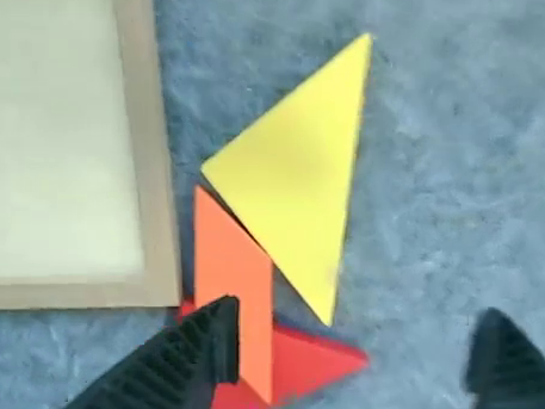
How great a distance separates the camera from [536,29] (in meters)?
0.18

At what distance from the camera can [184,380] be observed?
3.86 inches

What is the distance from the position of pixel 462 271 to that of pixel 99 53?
15.0 centimetres

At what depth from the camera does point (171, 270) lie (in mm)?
202

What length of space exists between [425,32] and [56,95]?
13.0cm

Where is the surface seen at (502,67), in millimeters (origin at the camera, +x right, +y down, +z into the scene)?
(75, -45, 181)

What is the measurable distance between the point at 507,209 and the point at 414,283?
0.04m

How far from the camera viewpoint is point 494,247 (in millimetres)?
193

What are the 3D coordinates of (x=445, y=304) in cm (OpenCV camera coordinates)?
(6.2, 3.6, 19.8)

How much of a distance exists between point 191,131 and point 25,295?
0.301 feet

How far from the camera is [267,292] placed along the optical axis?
0.645 ft

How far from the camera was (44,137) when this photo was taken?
198 millimetres

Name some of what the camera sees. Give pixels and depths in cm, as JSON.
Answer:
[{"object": "yellow triangle", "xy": [295, 183], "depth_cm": 19.1}, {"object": "red triangle", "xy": [301, 366], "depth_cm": 20.1}]

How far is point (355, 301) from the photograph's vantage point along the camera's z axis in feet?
0.66

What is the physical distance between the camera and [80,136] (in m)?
0.20
